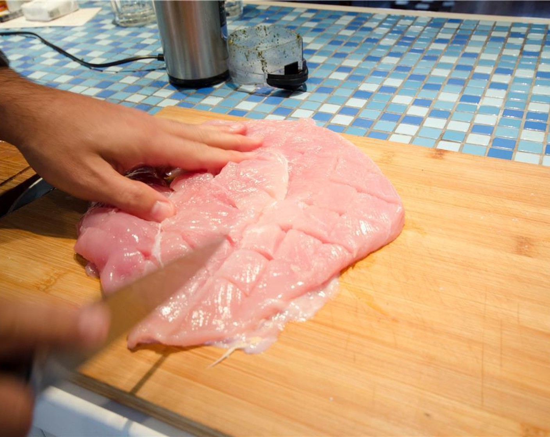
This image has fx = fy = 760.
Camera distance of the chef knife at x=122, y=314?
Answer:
52.1 cm
